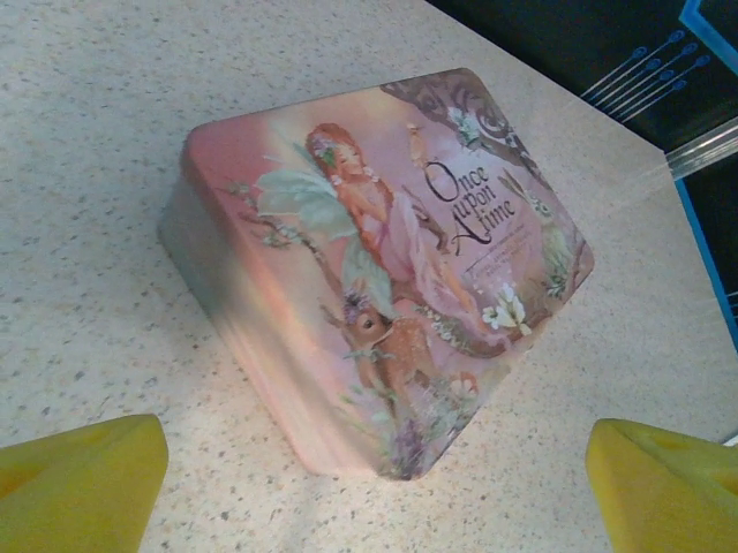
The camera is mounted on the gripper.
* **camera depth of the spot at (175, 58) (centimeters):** 30
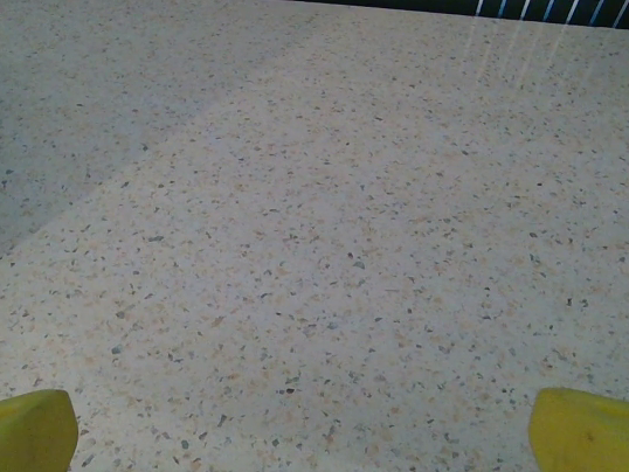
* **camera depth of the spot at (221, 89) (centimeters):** 31
